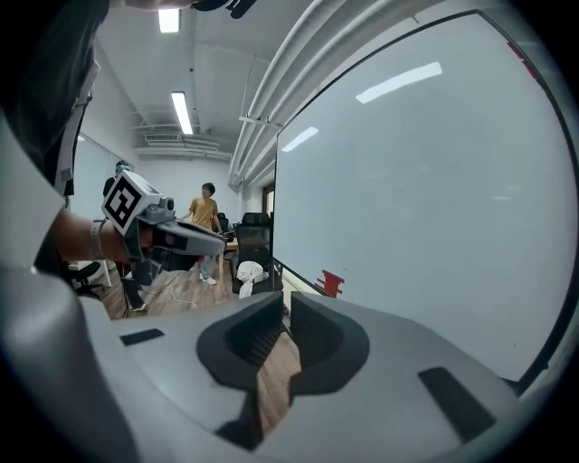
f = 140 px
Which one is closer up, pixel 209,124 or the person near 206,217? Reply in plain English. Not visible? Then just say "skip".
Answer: I'd say the person near 206,217.
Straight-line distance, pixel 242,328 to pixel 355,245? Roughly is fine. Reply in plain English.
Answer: My estimate is 0.4 m.
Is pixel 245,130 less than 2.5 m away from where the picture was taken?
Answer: Yes
